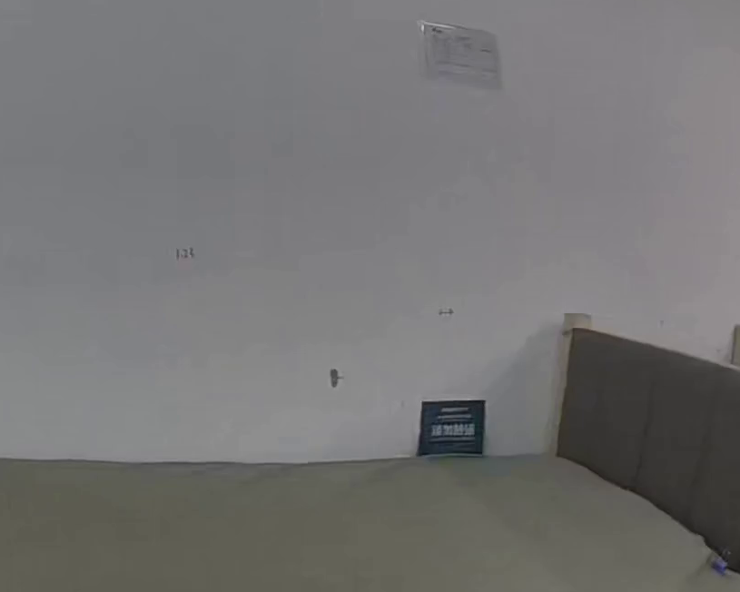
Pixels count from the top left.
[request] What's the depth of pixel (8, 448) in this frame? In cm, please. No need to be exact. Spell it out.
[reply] Ninety-six centimetres
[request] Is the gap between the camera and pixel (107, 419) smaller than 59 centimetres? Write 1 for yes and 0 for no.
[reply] 0
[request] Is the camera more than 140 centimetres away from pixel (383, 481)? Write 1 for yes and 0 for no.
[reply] 0
